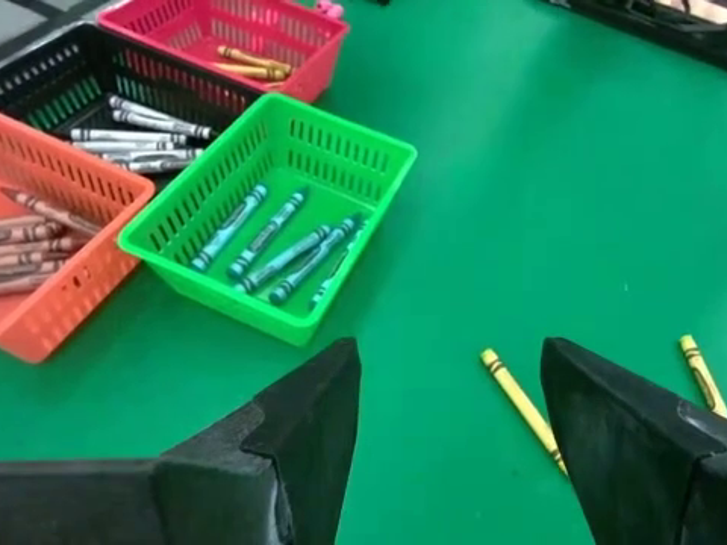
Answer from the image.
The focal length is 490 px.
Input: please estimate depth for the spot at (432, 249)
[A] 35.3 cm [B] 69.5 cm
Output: A
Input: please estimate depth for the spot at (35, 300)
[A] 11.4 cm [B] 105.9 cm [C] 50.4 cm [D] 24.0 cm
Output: D
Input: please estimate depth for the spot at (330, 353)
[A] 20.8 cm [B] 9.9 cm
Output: B
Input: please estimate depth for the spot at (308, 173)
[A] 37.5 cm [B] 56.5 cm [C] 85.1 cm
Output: A
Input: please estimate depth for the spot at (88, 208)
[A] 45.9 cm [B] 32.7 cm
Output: B
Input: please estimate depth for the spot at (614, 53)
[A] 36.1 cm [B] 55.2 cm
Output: B
